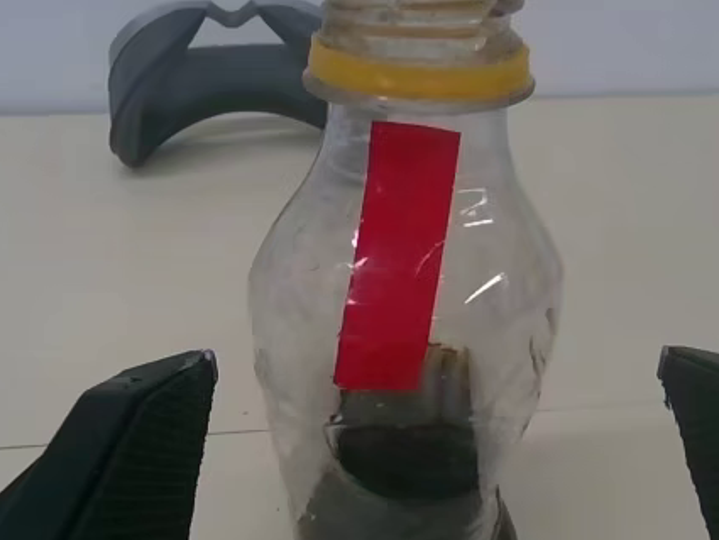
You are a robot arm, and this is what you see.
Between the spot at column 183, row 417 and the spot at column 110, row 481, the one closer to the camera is the spot at column 110, row 481.
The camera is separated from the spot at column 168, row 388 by 8.3 cm.
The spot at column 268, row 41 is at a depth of 43.8 cm.
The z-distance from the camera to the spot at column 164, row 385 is 8.3 cm.
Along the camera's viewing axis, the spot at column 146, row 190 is 41.4 cm out.
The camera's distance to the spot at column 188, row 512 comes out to 8.8 cm.
